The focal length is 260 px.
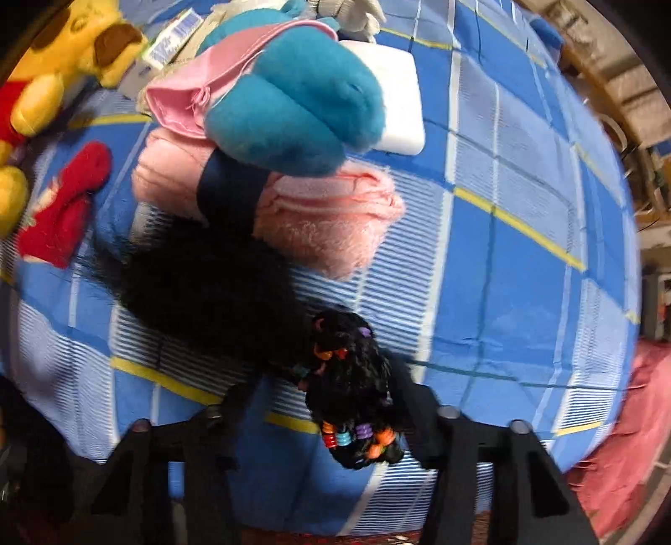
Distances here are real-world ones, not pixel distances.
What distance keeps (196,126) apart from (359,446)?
133 mm

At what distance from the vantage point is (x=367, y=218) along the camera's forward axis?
0.084 meters

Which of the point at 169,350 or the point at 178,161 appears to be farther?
the point at 169,350

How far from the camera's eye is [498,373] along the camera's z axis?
0.424 ft

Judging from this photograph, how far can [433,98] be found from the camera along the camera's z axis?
13.1 centimetres

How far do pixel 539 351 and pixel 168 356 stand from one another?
23.2 cm

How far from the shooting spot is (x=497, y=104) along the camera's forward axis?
13.3 centimetres

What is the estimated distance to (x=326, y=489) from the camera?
11.6cm

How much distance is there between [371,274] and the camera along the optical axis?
0.400 feet

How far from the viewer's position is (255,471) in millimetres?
112

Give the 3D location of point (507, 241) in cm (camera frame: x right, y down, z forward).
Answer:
(11.3, -3.2, 13.3)

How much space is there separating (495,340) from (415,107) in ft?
0.472

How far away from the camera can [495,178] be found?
0.440 ft

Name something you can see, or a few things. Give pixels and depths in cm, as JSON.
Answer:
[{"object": "wig", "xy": [352, 390], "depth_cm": 9.0}, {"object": "pink towel", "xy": [331, 222], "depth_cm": 8.3}]

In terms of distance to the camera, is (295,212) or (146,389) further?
(146,389)

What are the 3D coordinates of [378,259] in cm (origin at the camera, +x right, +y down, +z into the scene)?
(2.3, -1.6, 12.3)

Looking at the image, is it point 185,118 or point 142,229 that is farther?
point 142,229
